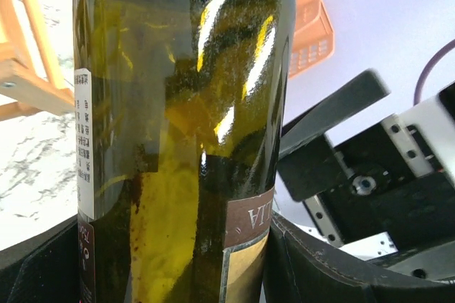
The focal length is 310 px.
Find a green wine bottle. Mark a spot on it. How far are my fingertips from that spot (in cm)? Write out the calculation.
Where the fingertips would meet: pixel (174, 214), depth ≈ 14.9 cm
Green wine bottle: pixel (181, 60), depth ≈ 7.4 cm
Ahead = object depth − fingertip depth = 7.4 − 14.9 = -7.5 cm
Right of the fingertips ≈ 0.5 cm
Down from the fingertips ≈ -4.6 cm
Distance = √(ahead² + right² + down²) = √((-7.5)² + 0.5² + (-4.6)²) = 8.8 cm
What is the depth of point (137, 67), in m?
0.07
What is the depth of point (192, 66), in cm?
7.4
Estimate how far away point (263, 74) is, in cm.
8.1
